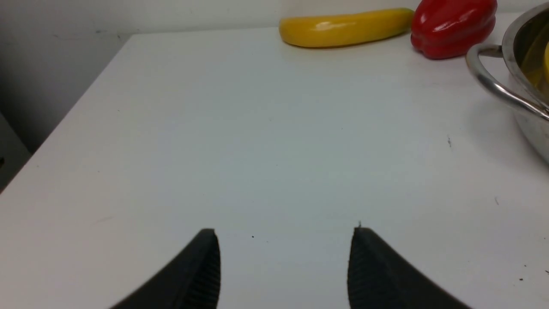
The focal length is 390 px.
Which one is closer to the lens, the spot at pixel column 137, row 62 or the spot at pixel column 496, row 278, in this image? spot at pixel column 496, row 278
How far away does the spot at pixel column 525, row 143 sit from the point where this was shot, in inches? 13.0
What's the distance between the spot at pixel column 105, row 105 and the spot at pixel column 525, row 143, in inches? 16.4
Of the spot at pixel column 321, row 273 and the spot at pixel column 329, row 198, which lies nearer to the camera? spot at pixel column 321, row 273
